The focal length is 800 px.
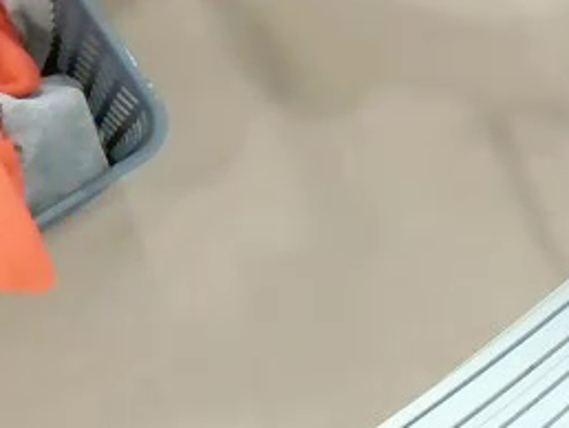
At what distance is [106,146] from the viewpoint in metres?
0.473

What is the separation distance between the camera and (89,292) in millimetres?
492

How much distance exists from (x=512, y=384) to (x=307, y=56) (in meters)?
0.385

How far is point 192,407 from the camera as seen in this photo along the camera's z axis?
50.3 centimetres

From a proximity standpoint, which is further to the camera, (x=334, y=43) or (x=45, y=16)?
(x=334, y=43)

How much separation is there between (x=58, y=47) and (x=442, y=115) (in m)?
0.285

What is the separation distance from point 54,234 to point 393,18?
0.969 feet

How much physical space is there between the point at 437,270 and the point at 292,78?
17.0 cm

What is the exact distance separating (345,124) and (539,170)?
16.7 centimetres

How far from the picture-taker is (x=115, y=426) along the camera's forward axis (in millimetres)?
486

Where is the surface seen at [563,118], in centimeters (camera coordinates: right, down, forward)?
(22.9, -8.2, 62.7)

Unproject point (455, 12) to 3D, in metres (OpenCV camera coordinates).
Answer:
(0.137, -0.159, 0.607)

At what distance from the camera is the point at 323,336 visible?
0.537 meters

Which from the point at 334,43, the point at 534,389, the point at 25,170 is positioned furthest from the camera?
the point at 534,389

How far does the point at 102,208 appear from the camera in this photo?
503 millimetres

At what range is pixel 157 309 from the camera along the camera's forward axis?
1.656 feet

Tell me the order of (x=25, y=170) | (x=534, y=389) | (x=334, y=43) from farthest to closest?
1. (x=534, y=389)
2. (x=334, y=43)
3. (x=25, y=170)

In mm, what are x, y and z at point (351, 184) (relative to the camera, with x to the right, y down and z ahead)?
(47, -21, 558)

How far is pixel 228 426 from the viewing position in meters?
0.509

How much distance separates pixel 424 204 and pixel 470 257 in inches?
2.08

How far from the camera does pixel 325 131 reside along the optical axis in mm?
557

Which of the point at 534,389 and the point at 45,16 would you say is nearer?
the point at 45,16
